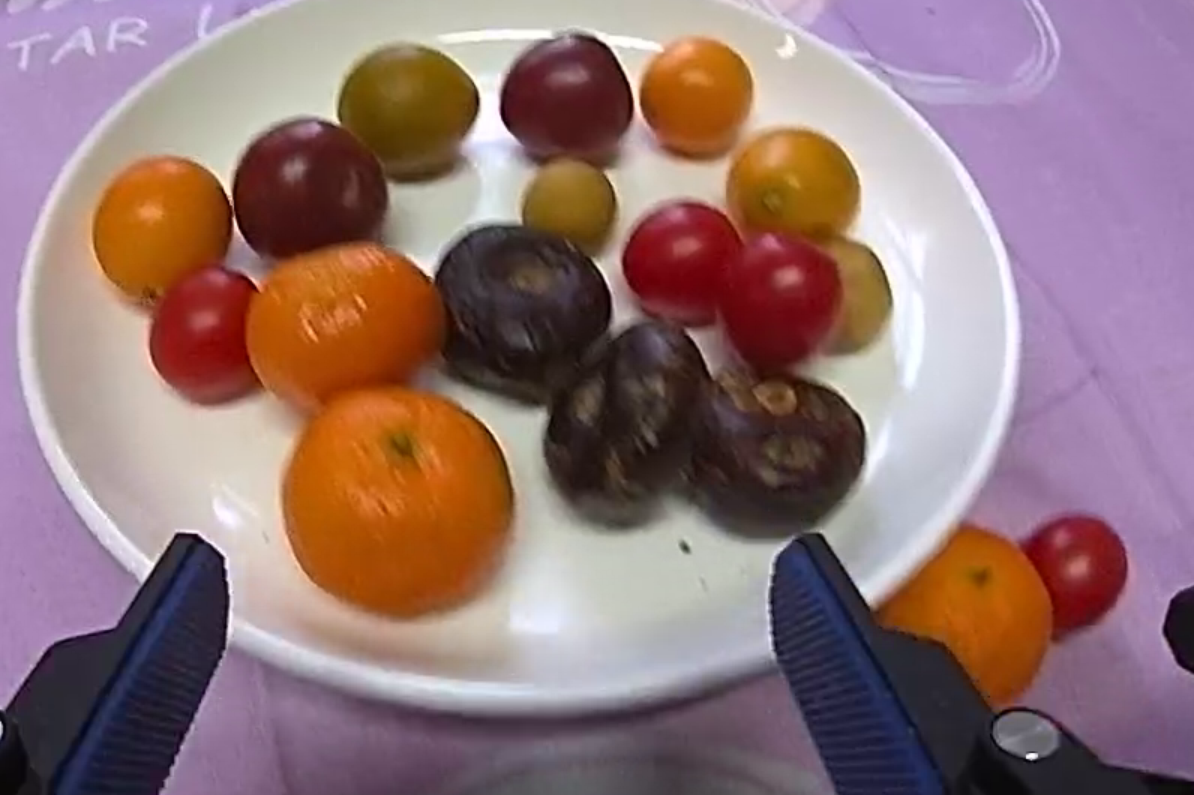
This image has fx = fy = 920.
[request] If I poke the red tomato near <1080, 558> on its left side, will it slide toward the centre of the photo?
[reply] no
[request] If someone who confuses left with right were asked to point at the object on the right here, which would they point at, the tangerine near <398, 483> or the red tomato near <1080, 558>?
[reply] the tangerine
